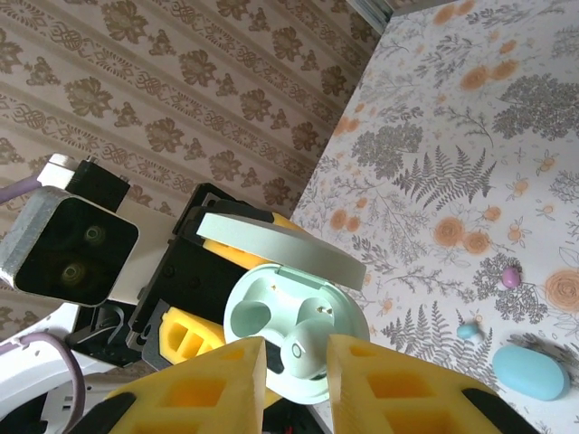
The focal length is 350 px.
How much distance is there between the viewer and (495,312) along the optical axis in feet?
1.258

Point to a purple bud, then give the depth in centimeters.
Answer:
(511, 276), 37.3 centimeters

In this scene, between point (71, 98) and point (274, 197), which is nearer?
point (71, 98)

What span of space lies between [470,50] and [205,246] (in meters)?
0.563

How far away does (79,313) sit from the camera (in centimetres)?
28.9

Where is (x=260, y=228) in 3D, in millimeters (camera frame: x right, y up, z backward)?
(-9, -3, -94)

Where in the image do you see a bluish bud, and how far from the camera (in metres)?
(468, 331), 0.390 metres

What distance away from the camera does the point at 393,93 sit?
2.130ft

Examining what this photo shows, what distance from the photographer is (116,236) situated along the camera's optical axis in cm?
15.7

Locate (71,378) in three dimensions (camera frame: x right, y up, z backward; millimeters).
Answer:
(-198, -145, -313)

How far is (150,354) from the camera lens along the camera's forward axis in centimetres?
15.6

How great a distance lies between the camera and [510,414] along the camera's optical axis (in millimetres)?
56

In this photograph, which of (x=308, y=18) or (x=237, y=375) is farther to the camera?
(x=308, y=18)

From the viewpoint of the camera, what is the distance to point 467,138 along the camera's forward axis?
49.1cm

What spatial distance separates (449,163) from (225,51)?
18.25 inches

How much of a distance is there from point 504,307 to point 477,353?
5.8 cm

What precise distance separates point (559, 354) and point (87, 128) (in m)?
0.726

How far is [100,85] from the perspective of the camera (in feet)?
1.966

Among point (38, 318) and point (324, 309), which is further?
point (38, 318)
